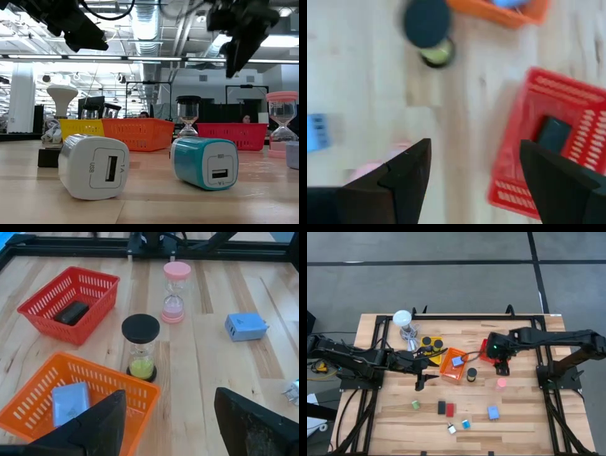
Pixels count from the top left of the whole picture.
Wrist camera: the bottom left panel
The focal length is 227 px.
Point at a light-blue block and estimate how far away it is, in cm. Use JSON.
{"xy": [70, 402], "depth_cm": 28.6}
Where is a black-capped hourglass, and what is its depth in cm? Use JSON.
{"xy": [140, 346], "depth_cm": 28.9}
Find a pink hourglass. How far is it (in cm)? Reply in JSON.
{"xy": [176, 291], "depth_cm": 38.7}
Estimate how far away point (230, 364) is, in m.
0.364
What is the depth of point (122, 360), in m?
0.369
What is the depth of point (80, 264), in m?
0.565
